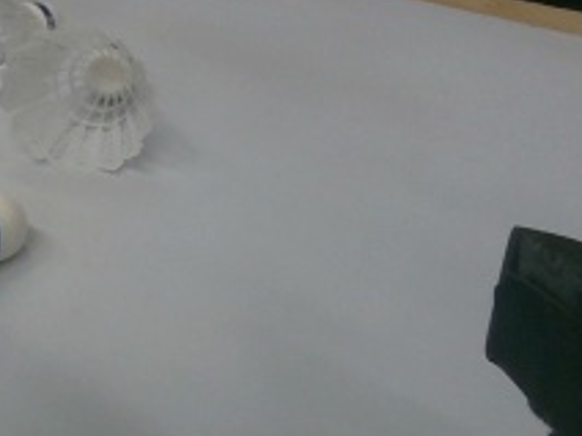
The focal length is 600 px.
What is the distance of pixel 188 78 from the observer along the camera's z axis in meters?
0.32

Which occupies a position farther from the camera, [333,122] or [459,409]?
[333,122]

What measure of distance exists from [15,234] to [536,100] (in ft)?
0.92

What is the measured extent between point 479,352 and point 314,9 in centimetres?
27.4

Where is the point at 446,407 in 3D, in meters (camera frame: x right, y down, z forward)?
(0.046, 0.058, 0.194)

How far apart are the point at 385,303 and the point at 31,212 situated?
14.2 cm

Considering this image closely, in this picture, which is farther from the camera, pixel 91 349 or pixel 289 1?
pixel 289 1

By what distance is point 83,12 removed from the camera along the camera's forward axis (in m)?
0.37

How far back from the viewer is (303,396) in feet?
0.62

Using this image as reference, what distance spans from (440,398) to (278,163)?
12.6 centimetres

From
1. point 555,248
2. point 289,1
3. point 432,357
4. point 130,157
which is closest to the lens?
point 555,248

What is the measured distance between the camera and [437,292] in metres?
0.23

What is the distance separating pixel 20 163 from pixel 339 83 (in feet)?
0.58

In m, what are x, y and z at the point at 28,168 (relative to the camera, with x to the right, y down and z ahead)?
(-0.116, -0.022, 0.249)

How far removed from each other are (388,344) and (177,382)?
72 mm

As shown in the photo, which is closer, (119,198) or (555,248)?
(555,248)

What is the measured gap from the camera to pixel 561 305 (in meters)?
0.08

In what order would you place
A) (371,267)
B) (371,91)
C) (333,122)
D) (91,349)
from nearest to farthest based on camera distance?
(91,349) → (371,267) → (333,122) → (371,91)

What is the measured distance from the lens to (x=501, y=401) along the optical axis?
199 mm

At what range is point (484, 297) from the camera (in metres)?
0.23

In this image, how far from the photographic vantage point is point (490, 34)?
1.328 feet

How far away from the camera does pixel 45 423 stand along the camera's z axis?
0.17m

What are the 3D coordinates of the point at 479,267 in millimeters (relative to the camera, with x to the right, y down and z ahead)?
(69, 19, 243)
